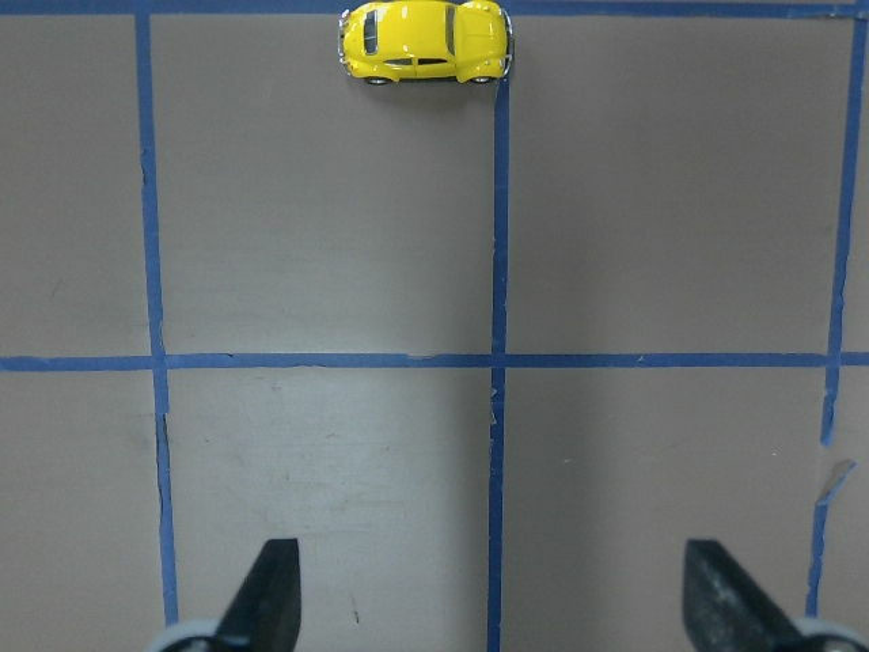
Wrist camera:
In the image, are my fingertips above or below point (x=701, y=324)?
Below
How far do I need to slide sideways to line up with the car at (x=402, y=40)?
Left by 4 centimetres
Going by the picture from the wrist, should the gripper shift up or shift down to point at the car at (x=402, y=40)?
Up
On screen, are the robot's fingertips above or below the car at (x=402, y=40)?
Below
